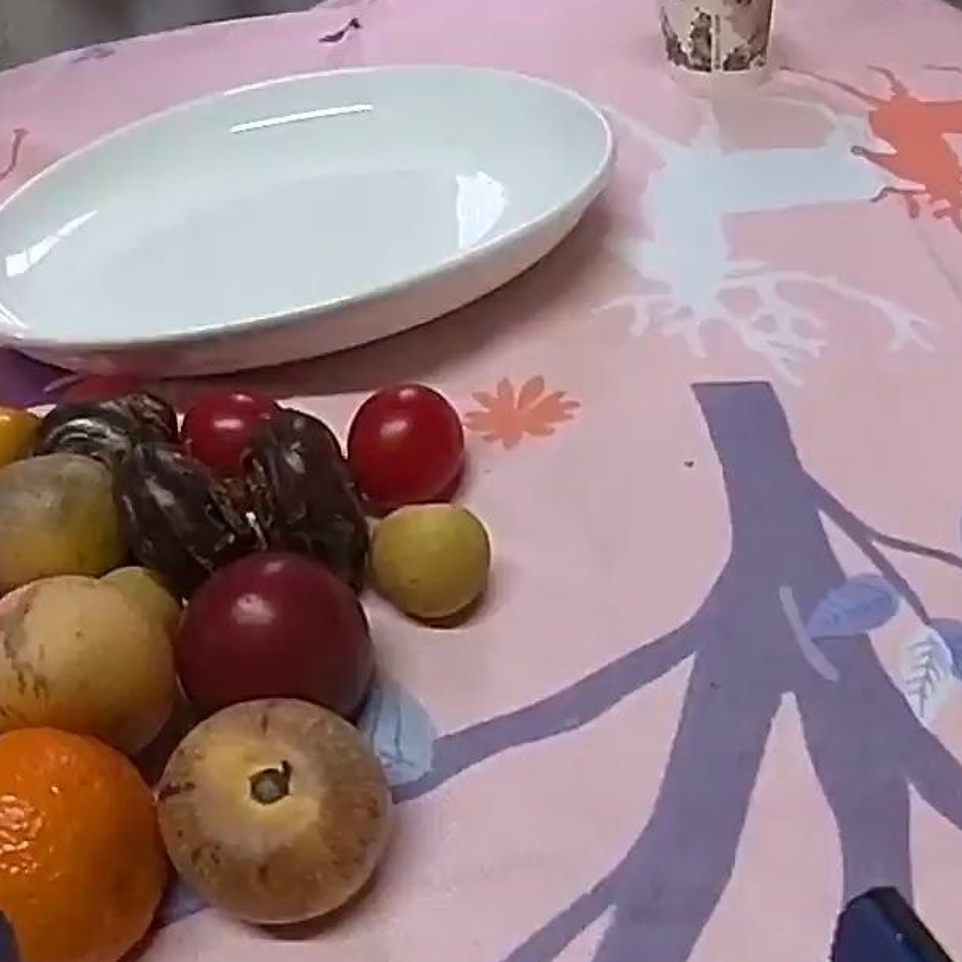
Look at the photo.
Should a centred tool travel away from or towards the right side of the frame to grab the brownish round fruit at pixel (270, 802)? away from
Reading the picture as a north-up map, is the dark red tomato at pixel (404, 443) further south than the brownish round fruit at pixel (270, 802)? no
